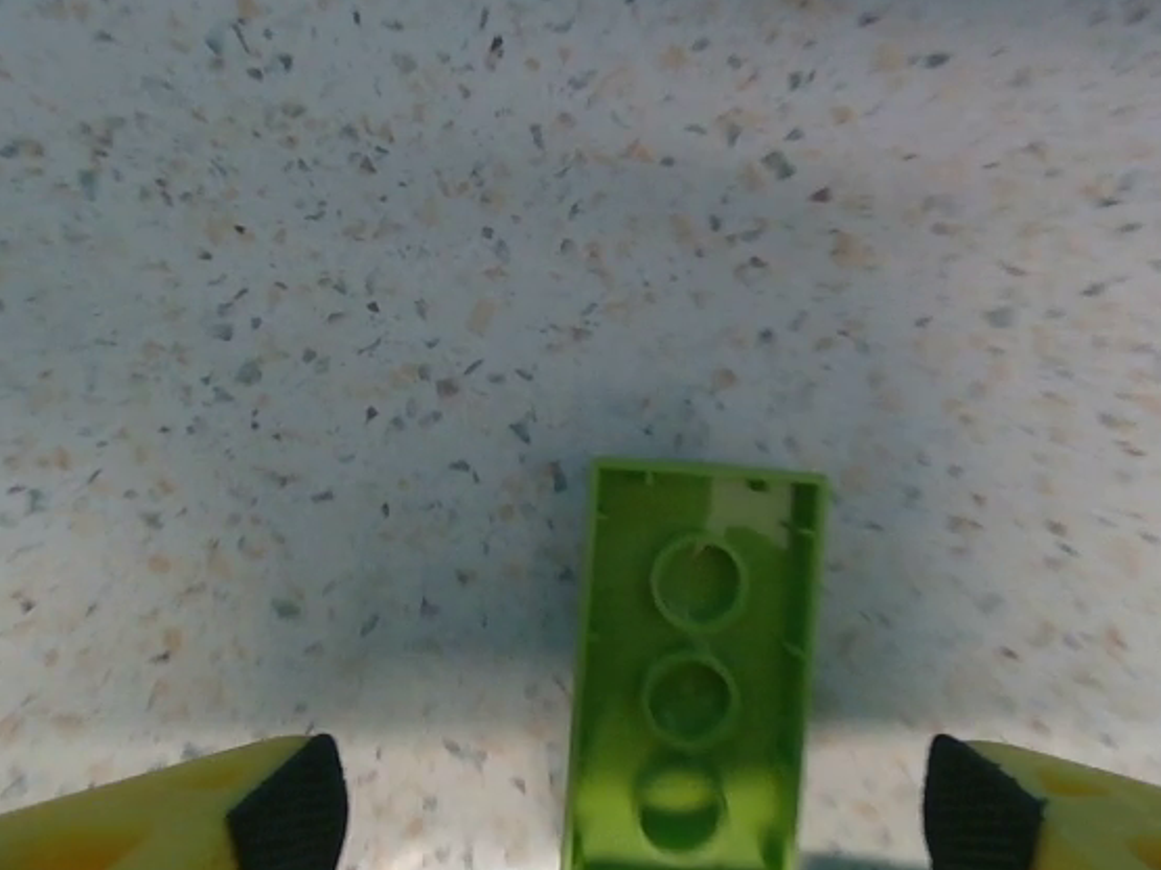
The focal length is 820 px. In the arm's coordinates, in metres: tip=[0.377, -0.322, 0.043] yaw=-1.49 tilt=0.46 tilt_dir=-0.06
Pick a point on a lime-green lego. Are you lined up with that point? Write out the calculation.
Lime-green lego: at (699, 592)
Spot straight below the gripper: (626, 727)
Gap right in the picture ≈ 0.011 m
Gap up in the picture ≈ 0.018 m
Picture right, in the arm's axes = (cos(yaw), sin(yaw)) = (cos(-1.49), sin(-1.49)) = (0.081, -0.997)
Picture up, in the arm's axes = (-sin(yaw), cos(yaw)) = (0.997, 0.081)
Move = gap right * picture right + gap up * picture up = 0.011 * (0.081, -0.997) + 0.018 * (0.997, 0.081) = (0.019, -0.010) m
Goal = tip + move = (0.377, -0.322) + (0.019, -0.010) = (0.396, -0.332) m
Distance to move = sqrt(0.019^2 + (-0.010)^2) = 0.021 m
Lined up (within 0.02 m)? 0.021 >= 0.02, so no
